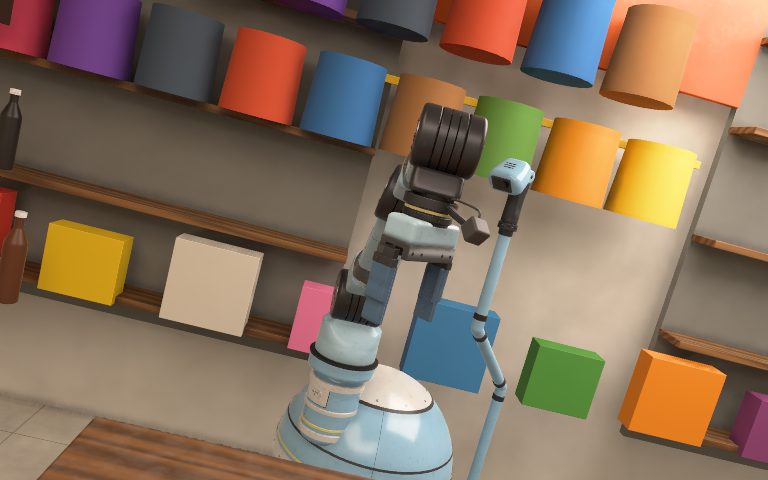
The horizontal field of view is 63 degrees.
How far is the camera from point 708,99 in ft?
7.796

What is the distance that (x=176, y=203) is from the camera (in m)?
2.359

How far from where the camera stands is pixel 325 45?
7.505 feet

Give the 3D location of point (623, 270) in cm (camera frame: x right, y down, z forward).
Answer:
(100.1, 12.7, 261.2)

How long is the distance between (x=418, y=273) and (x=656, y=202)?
94.0cm

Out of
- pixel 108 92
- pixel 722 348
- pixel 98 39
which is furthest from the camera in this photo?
pixel 722 348

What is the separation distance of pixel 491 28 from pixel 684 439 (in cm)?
170.2

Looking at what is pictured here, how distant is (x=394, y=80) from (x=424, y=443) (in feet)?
4.259

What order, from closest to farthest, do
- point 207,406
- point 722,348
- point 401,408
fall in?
point 401,408, point 722,348, point 207,406

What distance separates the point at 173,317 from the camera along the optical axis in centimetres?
223.7

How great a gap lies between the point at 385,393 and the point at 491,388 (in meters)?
1.073

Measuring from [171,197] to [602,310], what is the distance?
180.4 centimetres

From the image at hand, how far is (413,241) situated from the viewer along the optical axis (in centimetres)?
74.2

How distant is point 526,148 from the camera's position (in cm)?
214.0

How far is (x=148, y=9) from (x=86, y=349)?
4.502 feet

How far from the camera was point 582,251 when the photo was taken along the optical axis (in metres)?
2.591

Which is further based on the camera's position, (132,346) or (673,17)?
(132,346)

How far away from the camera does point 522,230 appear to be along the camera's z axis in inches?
101.00

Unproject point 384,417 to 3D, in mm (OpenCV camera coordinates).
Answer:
(1, 475, 1671)

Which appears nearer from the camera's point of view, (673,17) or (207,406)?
(673,17)

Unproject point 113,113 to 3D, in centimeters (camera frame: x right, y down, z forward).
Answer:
(-99.3, -46.5, 229.6)

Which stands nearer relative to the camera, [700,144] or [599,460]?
[700,144]

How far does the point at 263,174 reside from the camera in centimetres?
235.5
